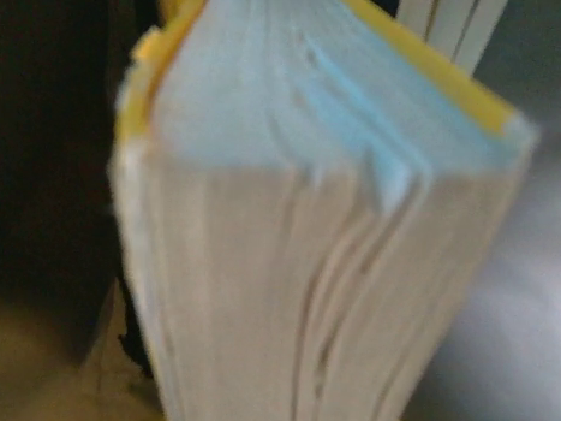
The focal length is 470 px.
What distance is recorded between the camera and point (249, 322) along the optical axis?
0.157 feet

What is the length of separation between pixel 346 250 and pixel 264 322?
0.036 feet

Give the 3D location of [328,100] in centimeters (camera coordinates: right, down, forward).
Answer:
(0.6, -1.3, 5.6)

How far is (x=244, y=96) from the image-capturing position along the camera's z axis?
0.055m

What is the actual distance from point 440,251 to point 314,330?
1.6cm

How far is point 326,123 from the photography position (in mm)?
52

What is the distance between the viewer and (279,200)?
0.045 meters

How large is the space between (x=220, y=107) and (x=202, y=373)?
29 mm

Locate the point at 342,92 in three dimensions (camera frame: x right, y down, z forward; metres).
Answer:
(0.007, -0.014, 0.058)

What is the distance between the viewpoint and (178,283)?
0.047 m

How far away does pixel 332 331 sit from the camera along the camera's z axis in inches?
1.92

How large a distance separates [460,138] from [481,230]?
0.034 feet

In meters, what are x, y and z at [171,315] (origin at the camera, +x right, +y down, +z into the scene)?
(-0.011, 0.011, 0.048)

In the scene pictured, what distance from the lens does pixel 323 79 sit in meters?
0.059

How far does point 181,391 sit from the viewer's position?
0.163 ft

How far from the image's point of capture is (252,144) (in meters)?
0.048

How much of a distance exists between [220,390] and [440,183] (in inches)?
1.25
